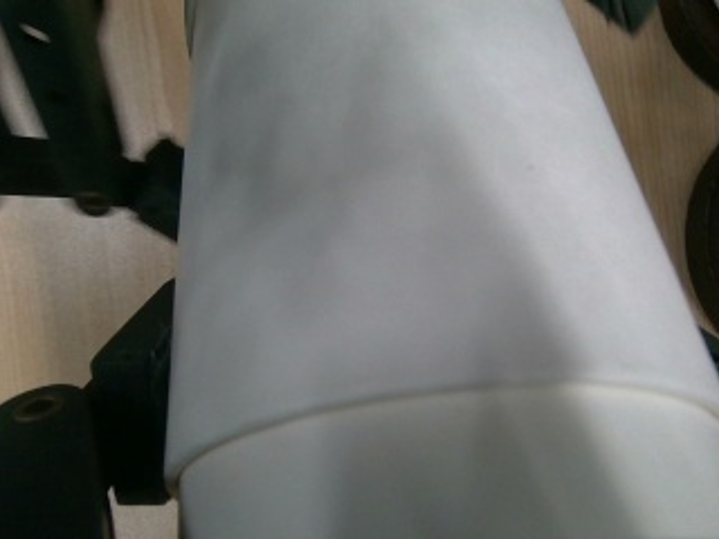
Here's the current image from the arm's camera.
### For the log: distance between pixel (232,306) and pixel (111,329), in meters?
0.136 m

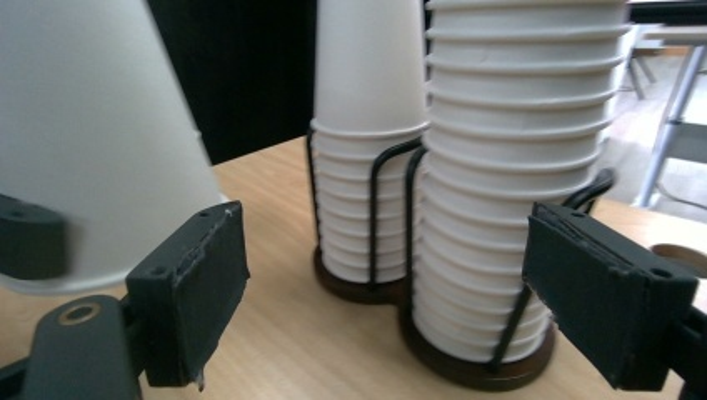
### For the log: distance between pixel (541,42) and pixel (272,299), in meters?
0.255 m

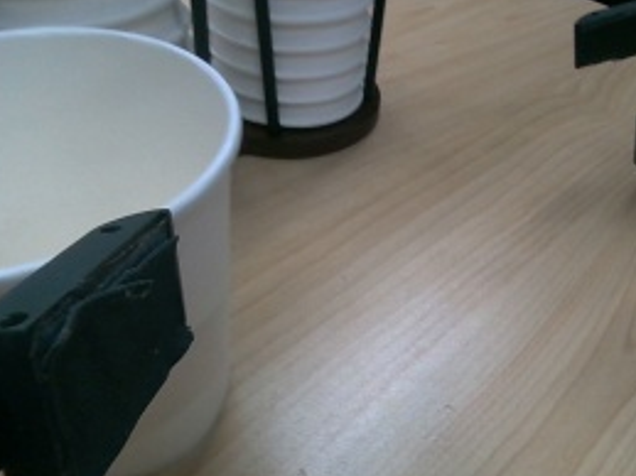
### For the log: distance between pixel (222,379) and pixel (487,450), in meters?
0.093 m

